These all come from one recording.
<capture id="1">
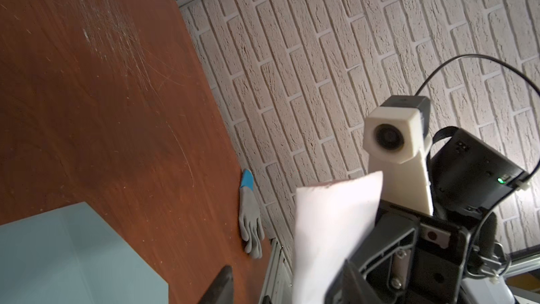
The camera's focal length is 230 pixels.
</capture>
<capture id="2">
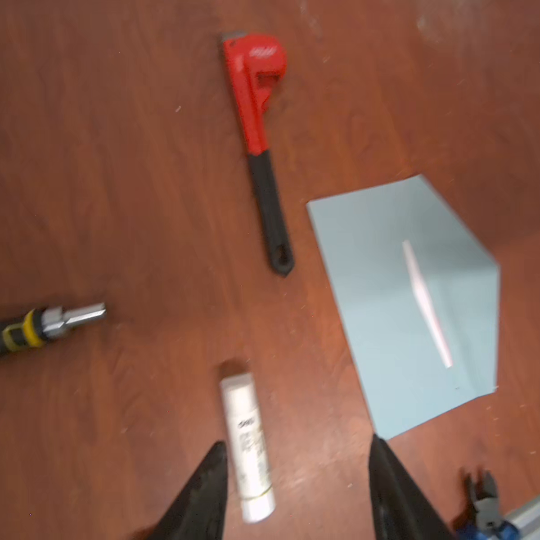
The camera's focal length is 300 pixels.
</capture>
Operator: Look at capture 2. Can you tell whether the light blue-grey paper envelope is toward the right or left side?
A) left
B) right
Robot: B
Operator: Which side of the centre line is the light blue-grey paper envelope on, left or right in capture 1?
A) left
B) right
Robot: A
